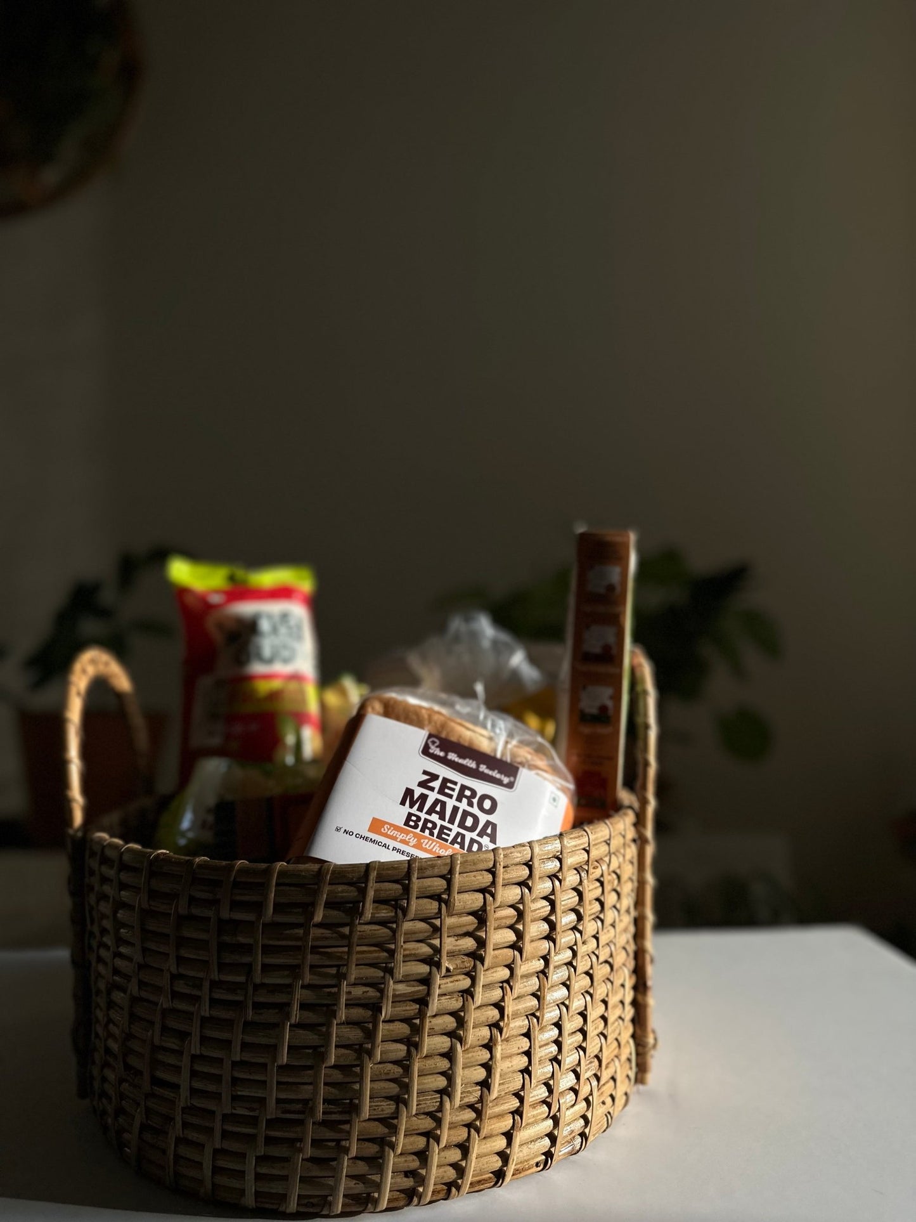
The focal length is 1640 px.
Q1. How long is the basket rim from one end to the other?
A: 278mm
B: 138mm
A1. A

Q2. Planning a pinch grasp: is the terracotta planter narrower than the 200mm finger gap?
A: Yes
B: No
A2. A

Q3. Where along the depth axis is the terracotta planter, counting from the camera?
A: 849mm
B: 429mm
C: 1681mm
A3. C

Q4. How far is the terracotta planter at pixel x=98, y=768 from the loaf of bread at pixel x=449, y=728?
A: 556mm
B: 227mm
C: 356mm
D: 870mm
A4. D

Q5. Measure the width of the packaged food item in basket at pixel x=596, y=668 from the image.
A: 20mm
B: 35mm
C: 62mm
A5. B

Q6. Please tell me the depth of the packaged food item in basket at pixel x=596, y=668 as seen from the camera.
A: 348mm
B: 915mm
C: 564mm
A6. B

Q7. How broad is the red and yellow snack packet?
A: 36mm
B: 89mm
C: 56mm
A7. B

